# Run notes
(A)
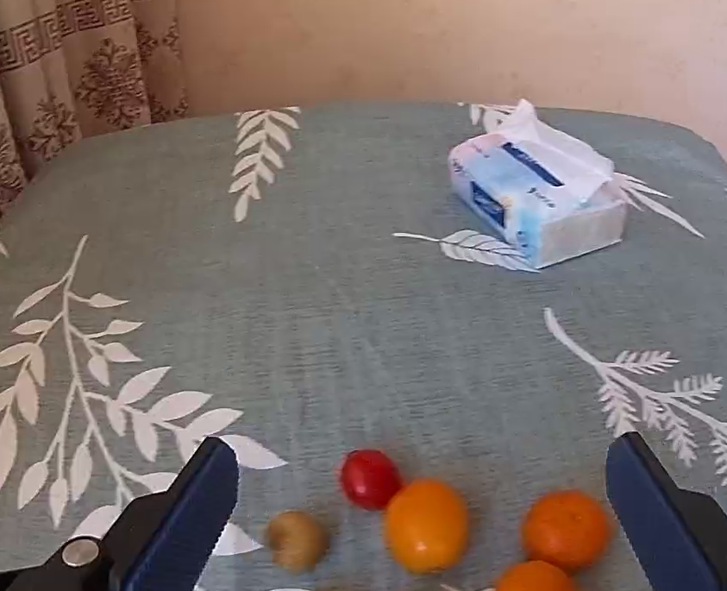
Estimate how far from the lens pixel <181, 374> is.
30.6cm
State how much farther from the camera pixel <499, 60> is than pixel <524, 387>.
75.8cm
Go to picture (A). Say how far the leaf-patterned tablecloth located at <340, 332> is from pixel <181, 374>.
10.2cm
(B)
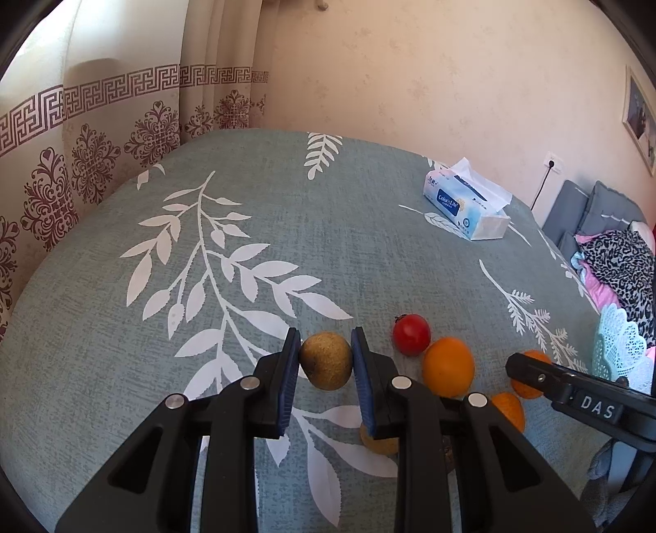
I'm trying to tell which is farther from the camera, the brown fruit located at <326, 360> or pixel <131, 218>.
pixel <131, 218>
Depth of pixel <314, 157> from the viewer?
38.2cm
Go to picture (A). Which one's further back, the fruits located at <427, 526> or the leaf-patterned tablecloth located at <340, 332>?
the leaf-patterned tablecloth
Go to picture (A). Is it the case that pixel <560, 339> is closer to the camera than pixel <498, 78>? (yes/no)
yes
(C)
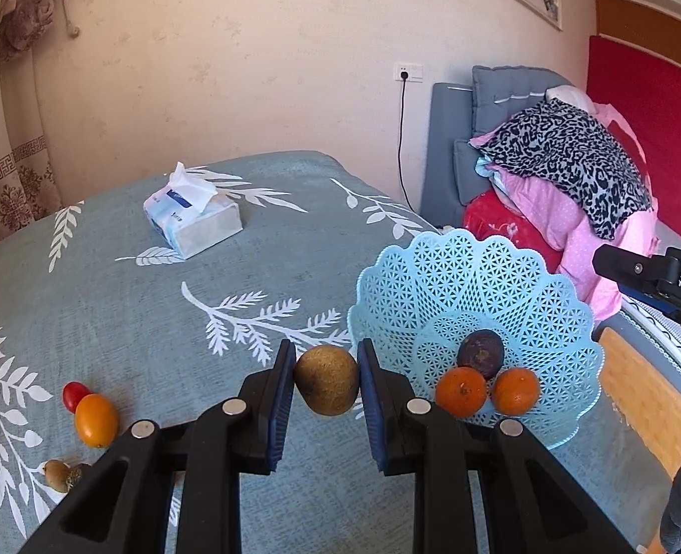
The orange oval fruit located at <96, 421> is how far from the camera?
15.1cm
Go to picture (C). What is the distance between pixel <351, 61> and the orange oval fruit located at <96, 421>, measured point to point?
135.0cm
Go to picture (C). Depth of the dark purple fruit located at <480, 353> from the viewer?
21.4cm
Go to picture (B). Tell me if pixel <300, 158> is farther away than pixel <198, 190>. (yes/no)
yes
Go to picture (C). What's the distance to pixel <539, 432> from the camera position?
16.1cm
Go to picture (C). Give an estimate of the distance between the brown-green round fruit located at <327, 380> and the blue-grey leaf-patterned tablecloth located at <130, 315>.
25.9cm
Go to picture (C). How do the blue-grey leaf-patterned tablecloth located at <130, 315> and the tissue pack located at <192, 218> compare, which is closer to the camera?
the blue-grey leaf-patterned tablecloth
